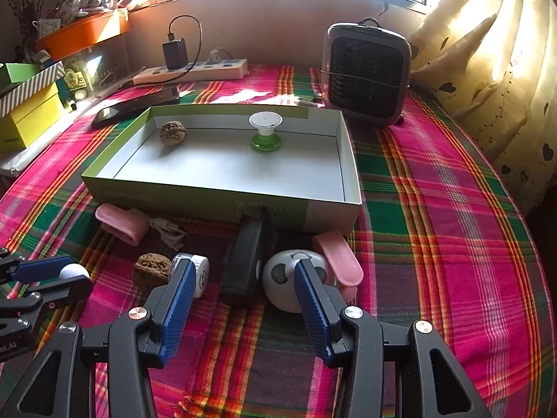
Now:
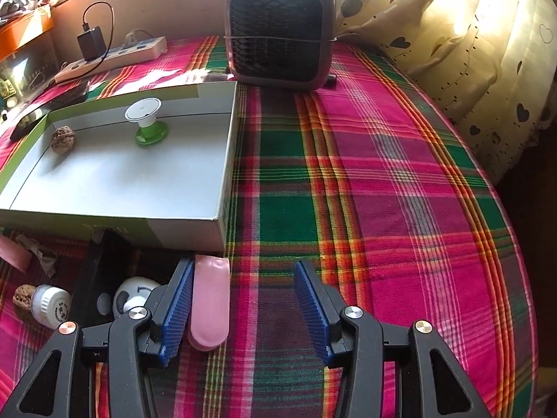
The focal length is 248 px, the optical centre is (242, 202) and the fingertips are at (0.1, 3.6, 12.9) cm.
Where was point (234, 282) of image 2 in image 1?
[357, 258]
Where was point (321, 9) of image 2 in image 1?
[402, 60]
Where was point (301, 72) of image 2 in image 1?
[381, 110]
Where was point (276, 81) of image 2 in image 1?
[361, 115]
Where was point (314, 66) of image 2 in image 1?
[392, 106]
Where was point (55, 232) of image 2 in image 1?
[178, 211]
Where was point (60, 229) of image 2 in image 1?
[192, 207]
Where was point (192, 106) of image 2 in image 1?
[301, 125]
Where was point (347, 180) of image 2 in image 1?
[421, 196]
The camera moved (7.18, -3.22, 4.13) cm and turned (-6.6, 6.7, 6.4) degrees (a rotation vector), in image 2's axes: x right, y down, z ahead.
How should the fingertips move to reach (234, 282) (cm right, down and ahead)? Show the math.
Same point in image 1: (357, 258)
Lens distortion: too large to triangulate
Depth ≈ 13.5 cm
Right of the camera = (x - centre x) · depth / focal length = (234 - 242) · 13.5 / 248 = -0.4 cm
Down from the camera = (y - centre y) · depth / focal length = (282 - 202) · 13.5 / 248 = 4.4 cm
From the fingertips = (right, down, depth) - fingertips = (-0.4, 4.4, 13.5) - (0.1, 3.6, 12.9) = (-0.5, 0.8, 0.6) cm
Between the fingers? yes
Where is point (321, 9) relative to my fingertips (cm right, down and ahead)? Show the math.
Same point in image 1: (402, 60)
Lens distortion: too large to triangulate
Depth ≈ 17.2 cm
Right of the camera ≈ 7.4 cm
Down from the camera ≈ -18.2 cm
From the fingertips = (right, down, depth) - fingertips = (7.4, -18.2, 17.2) - (0.1, 3.6, 12.9) = (7.3, -21.8, 4.3) cm
Between the fingers? no
